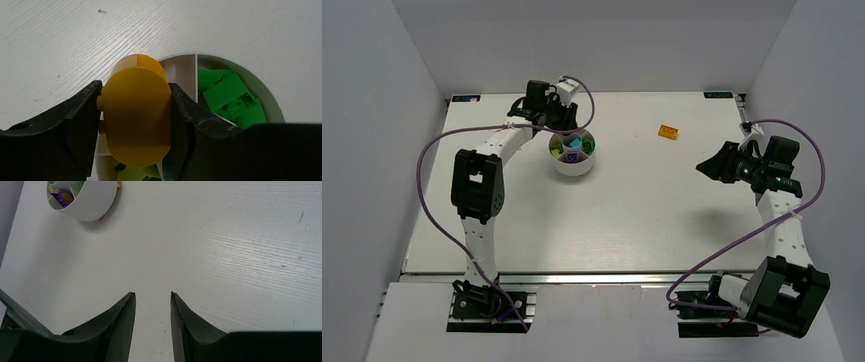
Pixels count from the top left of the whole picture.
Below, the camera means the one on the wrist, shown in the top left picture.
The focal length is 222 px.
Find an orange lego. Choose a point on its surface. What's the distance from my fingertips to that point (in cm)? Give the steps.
Where the fingertips would meet: pixel (135, 86), depth: about 14.9 cm
Orange lego: pixel (137, 116), depth: about 12.3 cm
Ahead = object depth - fingertip depth = 12.3 - 14.9 = -2.6 cm
Right of the fingertips: about 0.2 cm
Down from the fingertips: about 1.3 cm
Total distance = sqrt(ahead^2 + right^2 + down^2) = sqrt((-2.6)^2 + 0.2^2 + 1.3^2) = 2.9 cm
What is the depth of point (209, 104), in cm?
17.5
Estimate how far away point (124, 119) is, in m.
0.123
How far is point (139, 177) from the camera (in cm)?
16.9
